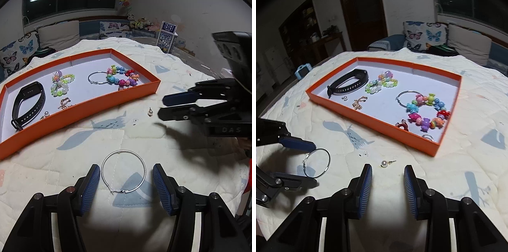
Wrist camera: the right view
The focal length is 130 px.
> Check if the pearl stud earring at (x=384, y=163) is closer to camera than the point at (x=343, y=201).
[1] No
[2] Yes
1
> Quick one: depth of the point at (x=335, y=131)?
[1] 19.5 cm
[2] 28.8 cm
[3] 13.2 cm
1
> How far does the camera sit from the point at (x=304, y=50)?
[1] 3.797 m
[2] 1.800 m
2
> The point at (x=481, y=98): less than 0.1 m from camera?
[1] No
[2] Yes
1
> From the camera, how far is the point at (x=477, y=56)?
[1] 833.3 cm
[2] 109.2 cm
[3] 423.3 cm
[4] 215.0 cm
2
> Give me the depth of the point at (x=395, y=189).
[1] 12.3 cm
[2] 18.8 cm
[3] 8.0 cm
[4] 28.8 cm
1
